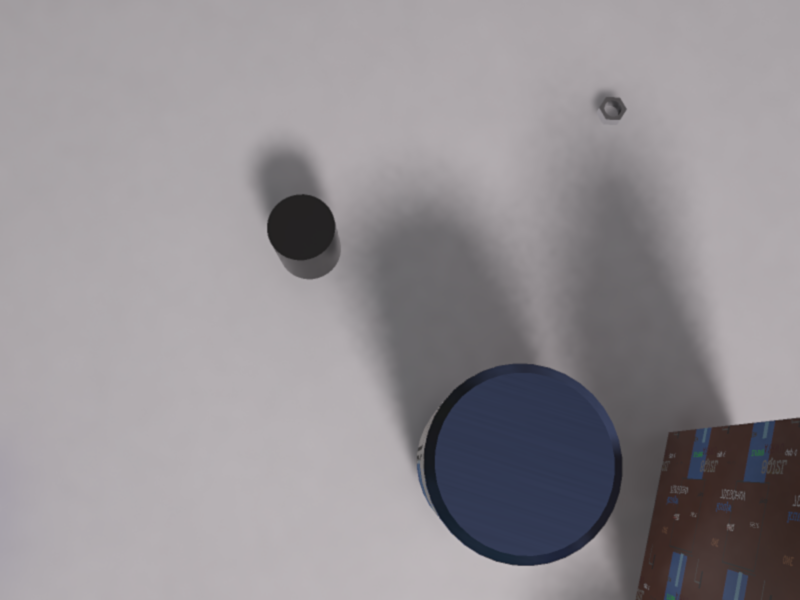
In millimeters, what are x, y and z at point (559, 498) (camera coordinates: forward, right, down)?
(307, 58, 72)

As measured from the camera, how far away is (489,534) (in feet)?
0.998

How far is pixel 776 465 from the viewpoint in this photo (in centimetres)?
29.1

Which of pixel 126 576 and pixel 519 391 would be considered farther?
pixel 126 576

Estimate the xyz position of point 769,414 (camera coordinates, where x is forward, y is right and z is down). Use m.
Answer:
(0.422, 0.185, 0.057)

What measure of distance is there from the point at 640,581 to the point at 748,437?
0.388 ft

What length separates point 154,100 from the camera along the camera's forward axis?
0.452 meters

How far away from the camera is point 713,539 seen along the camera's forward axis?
0.329 metres

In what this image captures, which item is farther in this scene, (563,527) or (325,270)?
(325,270)

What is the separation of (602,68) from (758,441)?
0.758 ft

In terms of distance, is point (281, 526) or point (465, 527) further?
point (281, 526)

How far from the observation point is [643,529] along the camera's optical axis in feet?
1.349

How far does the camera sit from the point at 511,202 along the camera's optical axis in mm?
443

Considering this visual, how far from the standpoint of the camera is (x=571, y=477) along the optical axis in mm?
308

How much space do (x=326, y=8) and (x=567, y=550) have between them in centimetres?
31.3

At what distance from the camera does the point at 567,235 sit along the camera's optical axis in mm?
439

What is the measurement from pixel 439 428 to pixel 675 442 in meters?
0.152
